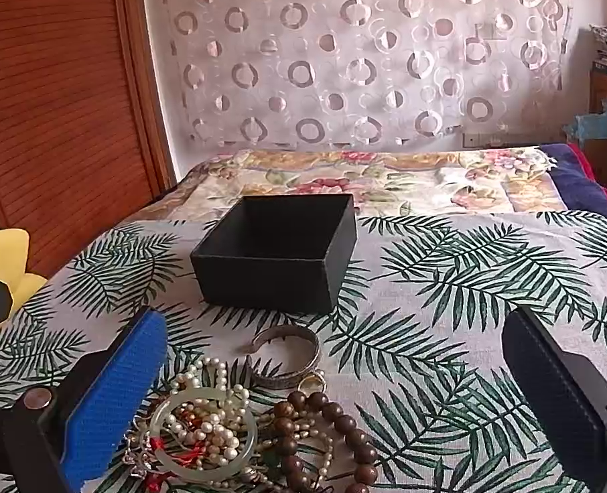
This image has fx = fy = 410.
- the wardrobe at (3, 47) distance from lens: 75 cm
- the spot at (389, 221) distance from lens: 48 cm
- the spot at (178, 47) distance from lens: 214 cm
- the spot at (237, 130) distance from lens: 233 cm
